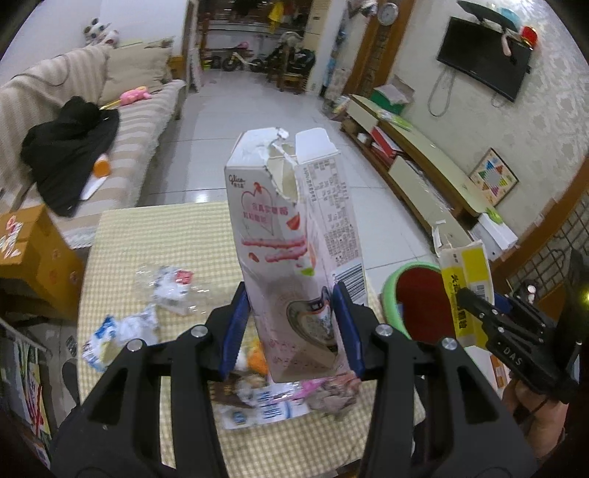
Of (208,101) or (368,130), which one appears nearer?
(368,130)

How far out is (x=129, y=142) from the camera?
648 mm

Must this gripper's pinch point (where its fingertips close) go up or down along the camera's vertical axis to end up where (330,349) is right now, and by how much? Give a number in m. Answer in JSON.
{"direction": "down", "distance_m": 0.030}

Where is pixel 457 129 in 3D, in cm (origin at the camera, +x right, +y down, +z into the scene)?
(122.1, -75.9, 123.5)

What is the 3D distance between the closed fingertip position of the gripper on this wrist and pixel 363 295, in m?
0.047

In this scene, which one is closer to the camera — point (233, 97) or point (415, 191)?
point (415, 191)

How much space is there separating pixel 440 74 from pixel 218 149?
6.090 feet

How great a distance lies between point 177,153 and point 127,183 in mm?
888

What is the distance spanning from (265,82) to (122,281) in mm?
3591

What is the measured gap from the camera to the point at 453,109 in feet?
3.990

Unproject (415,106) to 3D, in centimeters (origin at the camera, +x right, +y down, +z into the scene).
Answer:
(106.9, -109.6, 156.5)

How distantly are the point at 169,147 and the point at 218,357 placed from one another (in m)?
1.651

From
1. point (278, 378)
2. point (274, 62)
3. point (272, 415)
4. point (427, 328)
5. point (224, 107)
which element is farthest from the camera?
point (274, 62)

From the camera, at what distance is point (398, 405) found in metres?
0.041

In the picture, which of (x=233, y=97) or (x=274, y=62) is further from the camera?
(x=274, y=62)

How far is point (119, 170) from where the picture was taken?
54.5 centimetres

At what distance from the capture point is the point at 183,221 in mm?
414

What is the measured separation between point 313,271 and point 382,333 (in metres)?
0.037

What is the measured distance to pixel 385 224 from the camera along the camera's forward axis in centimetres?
127.3

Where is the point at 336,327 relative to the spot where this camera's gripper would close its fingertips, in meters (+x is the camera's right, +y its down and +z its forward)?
(0.023, 0.015, -0.022)

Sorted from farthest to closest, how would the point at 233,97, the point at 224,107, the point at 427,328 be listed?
the point at 233,97 → the point at 224,107 → the point at 427,328

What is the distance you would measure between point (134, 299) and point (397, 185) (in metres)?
1.608

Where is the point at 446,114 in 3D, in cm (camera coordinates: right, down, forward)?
(118.8, -90.3, 129.3)

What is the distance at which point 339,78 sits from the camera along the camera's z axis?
249.0cm

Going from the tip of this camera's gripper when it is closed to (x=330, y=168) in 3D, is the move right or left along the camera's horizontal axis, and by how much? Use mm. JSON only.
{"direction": "right", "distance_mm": 19}

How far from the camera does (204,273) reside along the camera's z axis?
0.357m

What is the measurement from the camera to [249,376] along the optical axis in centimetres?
21.1
